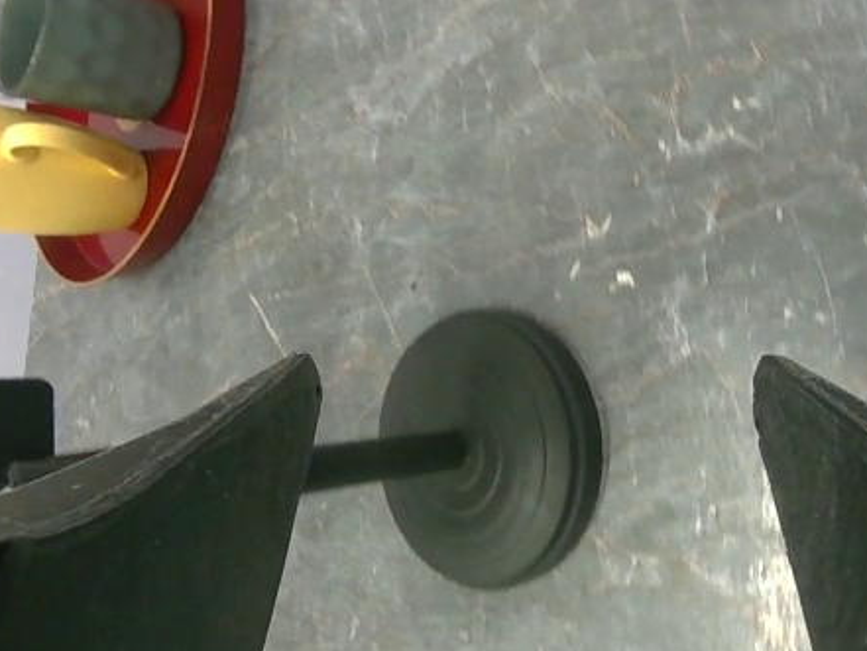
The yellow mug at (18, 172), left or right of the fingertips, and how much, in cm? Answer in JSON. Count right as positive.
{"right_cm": -31.3}
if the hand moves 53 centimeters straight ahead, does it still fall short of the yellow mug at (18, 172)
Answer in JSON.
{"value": false}
